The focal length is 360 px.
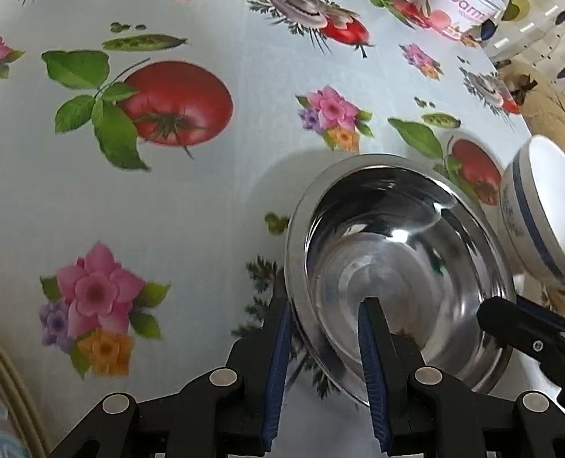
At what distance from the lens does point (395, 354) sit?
0.09m

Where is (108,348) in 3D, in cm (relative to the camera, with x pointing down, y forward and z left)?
(4.9, 13.0, 7.3)

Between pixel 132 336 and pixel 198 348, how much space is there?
1.13 inches

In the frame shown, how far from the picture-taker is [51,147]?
0.496ft

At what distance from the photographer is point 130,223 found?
0.505 feet

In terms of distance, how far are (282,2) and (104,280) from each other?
266 mm

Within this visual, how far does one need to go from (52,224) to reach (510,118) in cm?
44.4

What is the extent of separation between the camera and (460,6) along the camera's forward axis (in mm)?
332

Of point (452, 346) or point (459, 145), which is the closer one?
point (452, 346)

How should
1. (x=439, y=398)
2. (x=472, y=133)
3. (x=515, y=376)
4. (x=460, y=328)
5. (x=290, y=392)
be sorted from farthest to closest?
(x=472, y=133) → (x=515, y=376) → (x=460, y=328) → (x=290, y=392) → (x=439, y=398)

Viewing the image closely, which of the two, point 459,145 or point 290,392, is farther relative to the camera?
point 459,145

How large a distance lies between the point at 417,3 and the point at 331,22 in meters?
0.19

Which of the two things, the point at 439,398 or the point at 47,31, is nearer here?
the point at 439,398

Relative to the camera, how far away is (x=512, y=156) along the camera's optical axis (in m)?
0.31

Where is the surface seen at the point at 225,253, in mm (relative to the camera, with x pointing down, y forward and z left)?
(12, 165, 27)

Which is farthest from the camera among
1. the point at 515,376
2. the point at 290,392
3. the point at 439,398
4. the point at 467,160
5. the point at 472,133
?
the point at 472,133

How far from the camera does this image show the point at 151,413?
72mm

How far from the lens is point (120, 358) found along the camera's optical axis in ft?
0.43

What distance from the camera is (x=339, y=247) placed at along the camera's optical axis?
0.576ft

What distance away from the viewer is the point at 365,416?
15.5 centimetres

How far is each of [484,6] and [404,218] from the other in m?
0.35

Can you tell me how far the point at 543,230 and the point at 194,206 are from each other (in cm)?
18.7

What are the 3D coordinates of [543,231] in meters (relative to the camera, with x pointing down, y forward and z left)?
(0.002, 0.160, -0.144)
